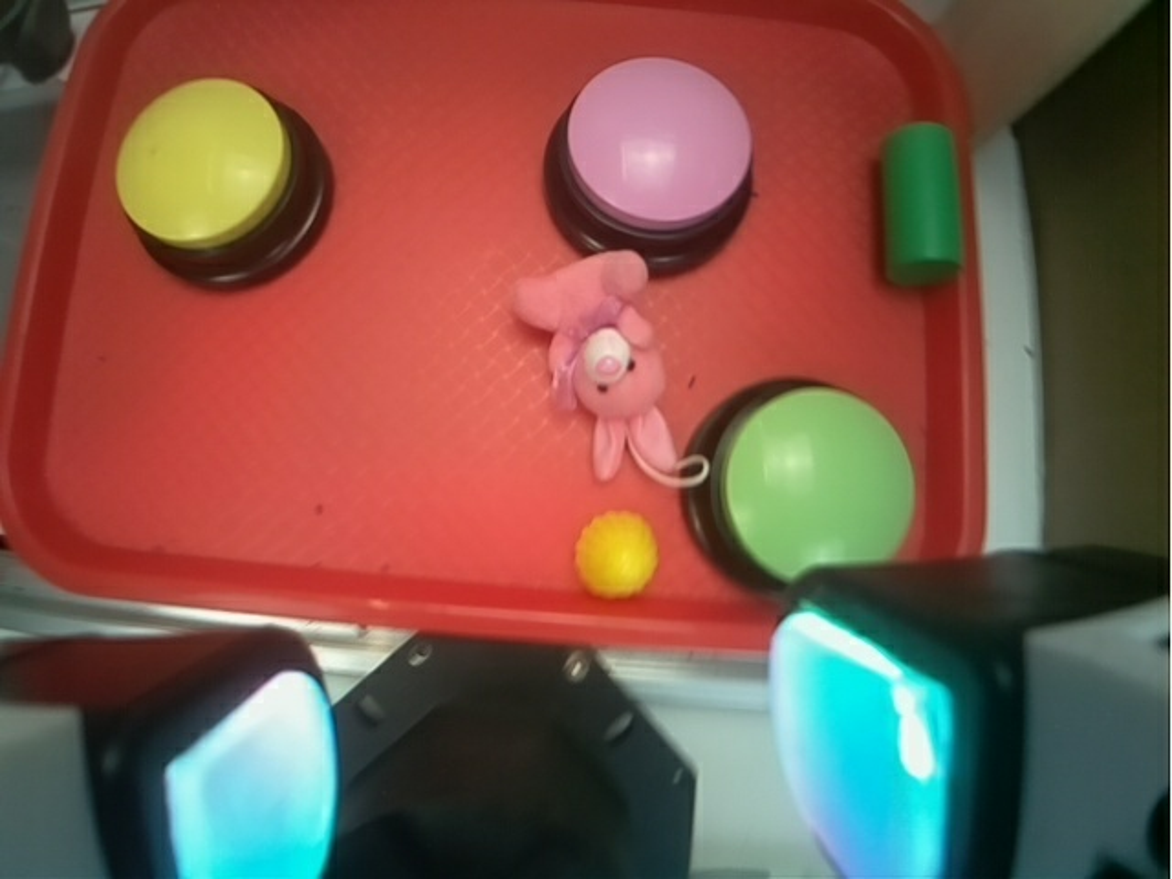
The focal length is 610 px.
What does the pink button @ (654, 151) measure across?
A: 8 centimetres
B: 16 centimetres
A
